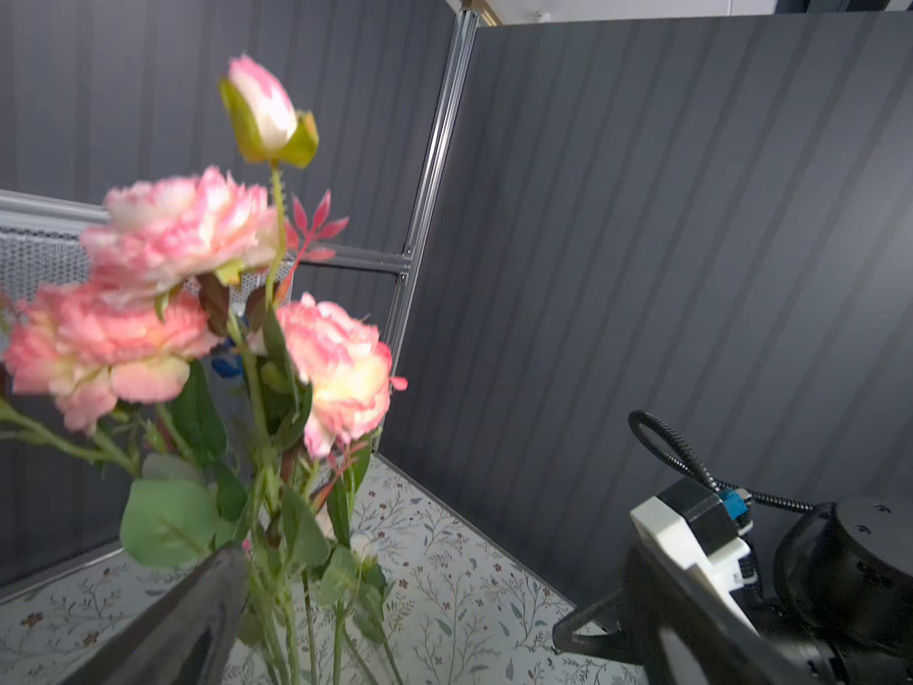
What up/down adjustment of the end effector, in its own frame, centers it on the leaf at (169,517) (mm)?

Shift 57 millimetres down.

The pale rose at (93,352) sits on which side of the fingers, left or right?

The pale rose at (93,352)? left.

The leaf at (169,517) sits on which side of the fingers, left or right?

The leaf at (169,517)? left.

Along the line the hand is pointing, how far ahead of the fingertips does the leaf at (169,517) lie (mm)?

Looks like 63 millimetres.

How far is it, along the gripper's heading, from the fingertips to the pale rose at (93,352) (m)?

0.07 metres from the fingertips.

